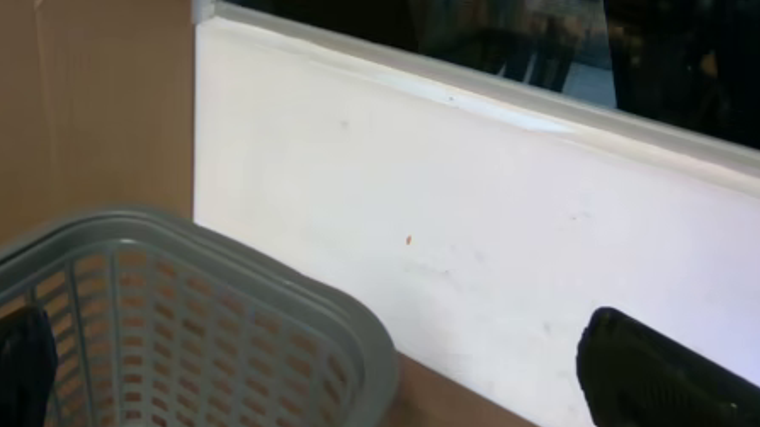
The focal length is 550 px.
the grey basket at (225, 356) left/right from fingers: left by 7 cm
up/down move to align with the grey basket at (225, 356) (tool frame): down by 29 cm
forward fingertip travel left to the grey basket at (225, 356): 27 cm
